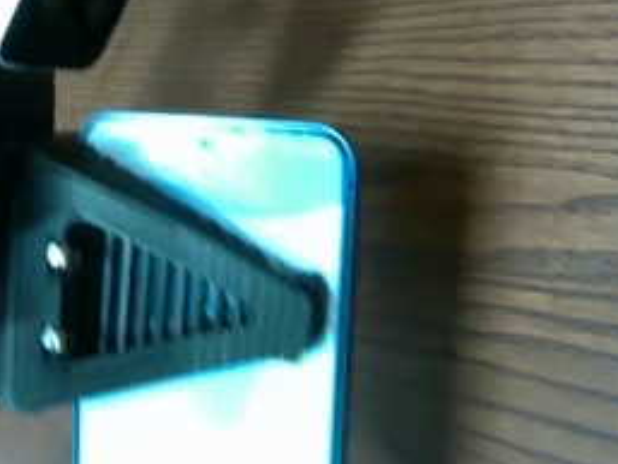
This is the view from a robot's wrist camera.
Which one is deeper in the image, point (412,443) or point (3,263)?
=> point (412,443)
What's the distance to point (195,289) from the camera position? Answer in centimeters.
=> around 18.6 centimeters
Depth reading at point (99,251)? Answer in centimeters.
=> around 18.9 centimeters
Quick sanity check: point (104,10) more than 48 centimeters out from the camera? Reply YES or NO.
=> NO
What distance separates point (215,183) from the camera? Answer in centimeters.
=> around 19.1 centimeters
